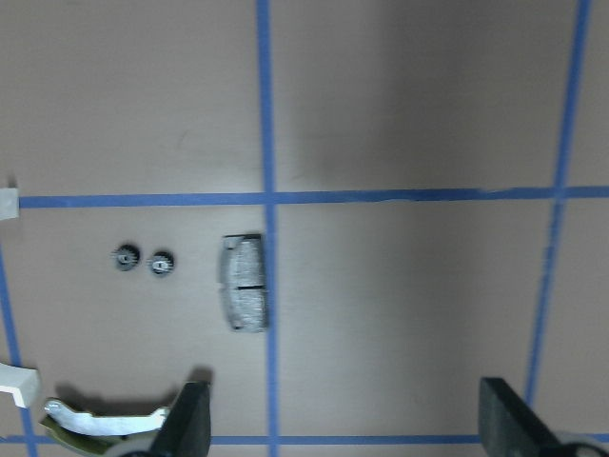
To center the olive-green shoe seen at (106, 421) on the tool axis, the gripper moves 203 mm to the left and 150 mm down.
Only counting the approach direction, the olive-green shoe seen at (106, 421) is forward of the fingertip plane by 241 mm.
